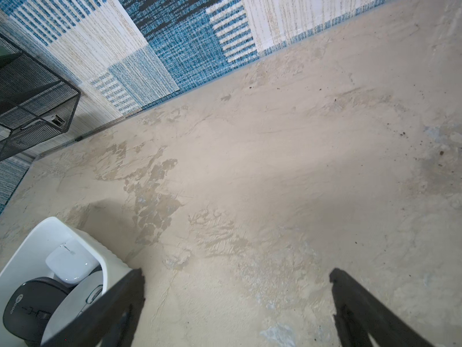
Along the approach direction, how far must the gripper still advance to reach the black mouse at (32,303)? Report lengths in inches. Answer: 3.7
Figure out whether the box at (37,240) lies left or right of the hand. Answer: left
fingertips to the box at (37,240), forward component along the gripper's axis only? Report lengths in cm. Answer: 17.4
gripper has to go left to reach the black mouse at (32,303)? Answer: yes
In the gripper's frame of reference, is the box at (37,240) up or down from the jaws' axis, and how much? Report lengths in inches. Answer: 5.9 down
